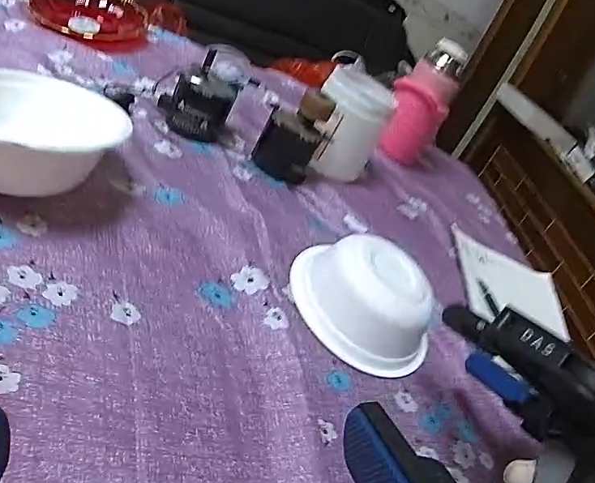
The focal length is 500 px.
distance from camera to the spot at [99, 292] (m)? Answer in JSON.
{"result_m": 0.281}
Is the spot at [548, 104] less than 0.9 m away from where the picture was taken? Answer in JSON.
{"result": false}
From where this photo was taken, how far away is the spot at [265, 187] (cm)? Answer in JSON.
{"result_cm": 46.8}
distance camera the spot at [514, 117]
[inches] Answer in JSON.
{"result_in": 56.7}
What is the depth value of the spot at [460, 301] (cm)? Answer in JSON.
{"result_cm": 50.1}
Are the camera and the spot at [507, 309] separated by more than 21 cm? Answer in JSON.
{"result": true}
